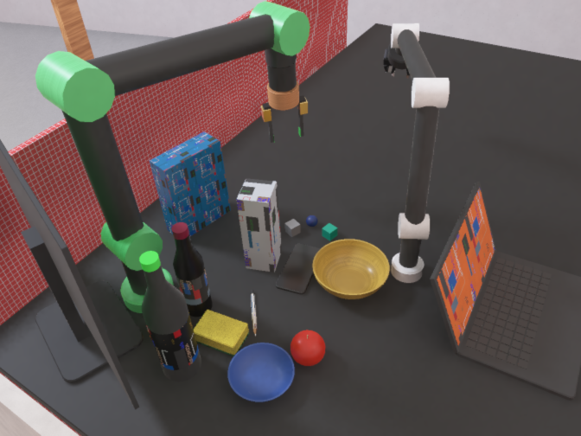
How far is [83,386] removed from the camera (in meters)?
1.004

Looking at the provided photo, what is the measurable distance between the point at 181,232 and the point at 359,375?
0.430 meters

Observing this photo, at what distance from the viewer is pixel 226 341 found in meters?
1.029

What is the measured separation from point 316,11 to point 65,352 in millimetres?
1595

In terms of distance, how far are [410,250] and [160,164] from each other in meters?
0.574

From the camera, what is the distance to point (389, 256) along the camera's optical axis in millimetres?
1230

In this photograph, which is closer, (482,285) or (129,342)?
(129,342)

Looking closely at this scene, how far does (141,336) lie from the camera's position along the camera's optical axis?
107.5 centimetres

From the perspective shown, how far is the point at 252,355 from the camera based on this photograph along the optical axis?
3.372 ft

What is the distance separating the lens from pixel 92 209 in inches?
56.11

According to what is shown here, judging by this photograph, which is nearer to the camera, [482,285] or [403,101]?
[482,285]

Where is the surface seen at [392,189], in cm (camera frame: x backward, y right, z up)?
(-141.4, 27.2, 7.7)

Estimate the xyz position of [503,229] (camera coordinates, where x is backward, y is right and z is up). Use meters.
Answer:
(-1.282, 0.509, -0.028)

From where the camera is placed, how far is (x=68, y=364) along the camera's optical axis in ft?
3.379

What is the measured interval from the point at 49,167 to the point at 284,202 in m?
0.586

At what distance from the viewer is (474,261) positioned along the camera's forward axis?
109.4 cm

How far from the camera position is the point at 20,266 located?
1286 millimetres

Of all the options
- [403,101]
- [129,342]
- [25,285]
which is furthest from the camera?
[403,101]

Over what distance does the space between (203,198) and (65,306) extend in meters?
0.417

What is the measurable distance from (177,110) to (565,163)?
43.75 inches

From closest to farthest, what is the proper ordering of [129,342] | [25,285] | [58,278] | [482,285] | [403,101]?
1. [58,278]
2. [129,342]
3. [482,285]
4. [25,285]
5. [403,101]

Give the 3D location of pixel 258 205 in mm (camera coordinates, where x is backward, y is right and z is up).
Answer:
(-1079, -65, 26)
